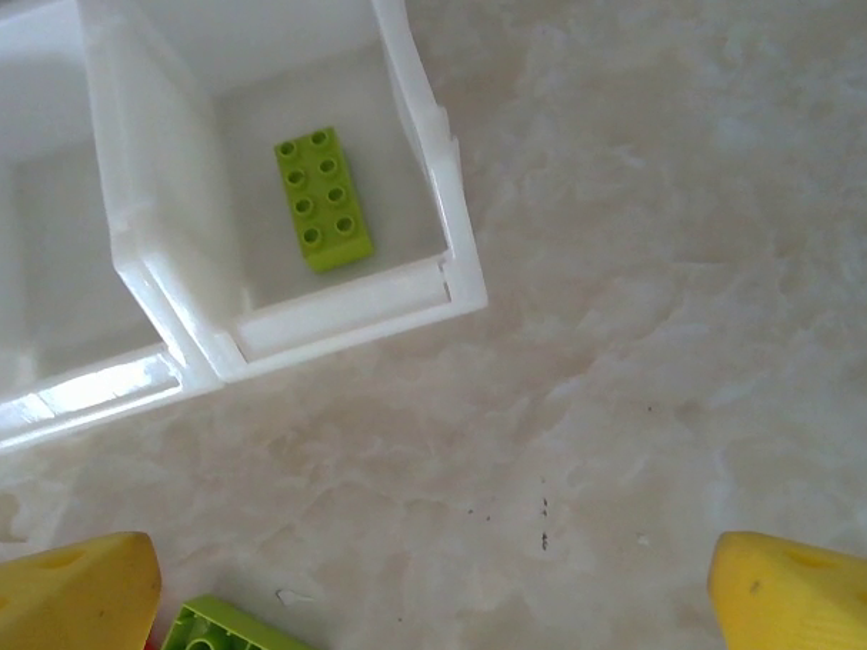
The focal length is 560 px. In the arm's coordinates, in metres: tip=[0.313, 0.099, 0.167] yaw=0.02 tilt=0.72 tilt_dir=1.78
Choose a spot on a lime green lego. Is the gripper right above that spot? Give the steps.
Lime green lego: pixel (332, 229)
Spot straight below the gripper: (491, 522)
Offset right in the picture ~ -0.067 m
Offset up in the picture ~ 0.130 m
Picture right, in the arm's axes = (cos(yaw), sin(yaw)) = (cos(0.02), sin(0.02)) = (1.000, 0.020)
Picture up, in the arm's axes = (-sin(yaw), cos(yaw)) = (-0.020, 1.000)
Move = offset right * picture right + offset up * picture up = -0.067 * (1.000, 0.020) + 0.130 * (-0.020, 1.000) = (-0.070, 0.129) m
Target = tip + move = (0.313, 0.099) + (-0.070, 0.129) = (0.243, 0.228) m
Length of the move = sqrt((-0.070)**2 + 0.129**2) = 0.147 m
Lined up (within 0.02 m)? 0.147 >= 0.02, so no
